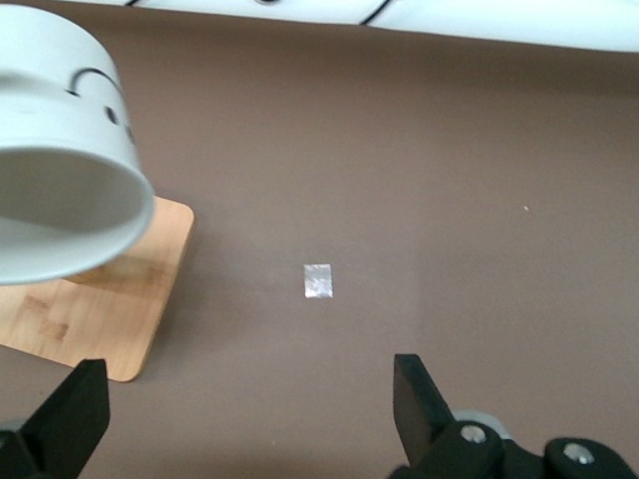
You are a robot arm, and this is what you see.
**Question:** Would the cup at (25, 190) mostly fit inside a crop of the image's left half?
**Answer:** yes

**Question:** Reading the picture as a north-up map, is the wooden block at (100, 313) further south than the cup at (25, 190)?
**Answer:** yes

